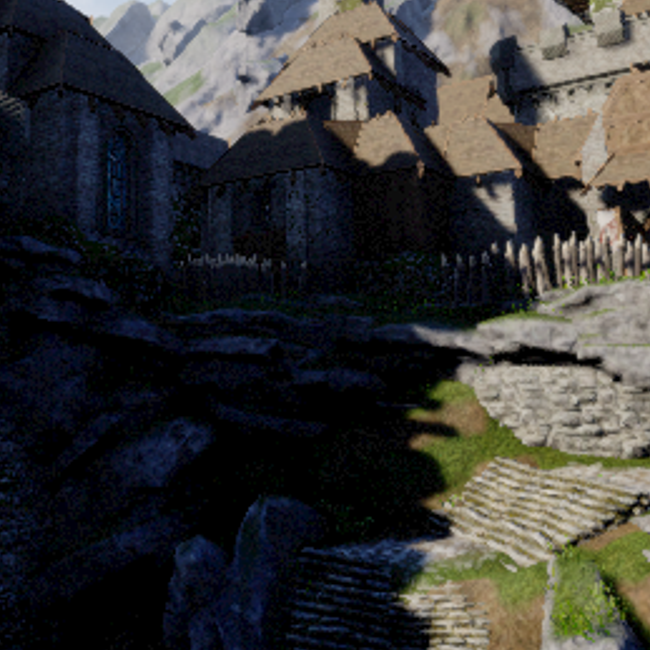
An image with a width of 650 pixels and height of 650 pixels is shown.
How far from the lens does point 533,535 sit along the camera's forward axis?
2223 centimetres

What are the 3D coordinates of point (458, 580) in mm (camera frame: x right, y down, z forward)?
(2841, 5851, 21484)

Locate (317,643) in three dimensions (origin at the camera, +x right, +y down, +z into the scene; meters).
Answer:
(-0.43, 7.06, 20.07)

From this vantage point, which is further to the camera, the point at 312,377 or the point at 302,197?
the point at 302,197

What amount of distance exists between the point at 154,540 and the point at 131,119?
14.9m

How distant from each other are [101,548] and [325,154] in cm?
1916

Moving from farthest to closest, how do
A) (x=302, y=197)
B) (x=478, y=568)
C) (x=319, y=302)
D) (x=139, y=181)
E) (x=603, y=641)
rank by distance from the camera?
(x=302, y=197) → (x=319, y=302) → (x=139, y=181) → (x=478, y=568) → (x=603, y=641)

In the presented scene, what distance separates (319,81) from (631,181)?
1549 cm

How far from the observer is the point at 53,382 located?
24173 mm

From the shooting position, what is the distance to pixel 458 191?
38.1 m

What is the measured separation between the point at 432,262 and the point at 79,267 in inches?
618

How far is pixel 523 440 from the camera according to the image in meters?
27.5

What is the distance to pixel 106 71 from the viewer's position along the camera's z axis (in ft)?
93.6

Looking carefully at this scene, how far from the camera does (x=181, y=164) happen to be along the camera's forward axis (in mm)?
50022

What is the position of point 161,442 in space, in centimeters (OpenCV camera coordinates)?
(-504, 348, 2465)

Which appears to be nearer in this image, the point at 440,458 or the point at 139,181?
the point at 440,458

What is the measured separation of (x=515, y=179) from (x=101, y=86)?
19067 mm

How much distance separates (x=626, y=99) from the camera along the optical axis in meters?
34.8

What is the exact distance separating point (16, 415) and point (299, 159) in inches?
679

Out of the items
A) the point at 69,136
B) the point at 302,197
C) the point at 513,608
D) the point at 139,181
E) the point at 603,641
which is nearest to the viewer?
the point at 603,641

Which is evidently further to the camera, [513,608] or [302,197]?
[302,197]

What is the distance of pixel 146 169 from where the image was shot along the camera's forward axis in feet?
96.9

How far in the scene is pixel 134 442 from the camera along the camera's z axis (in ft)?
80.9
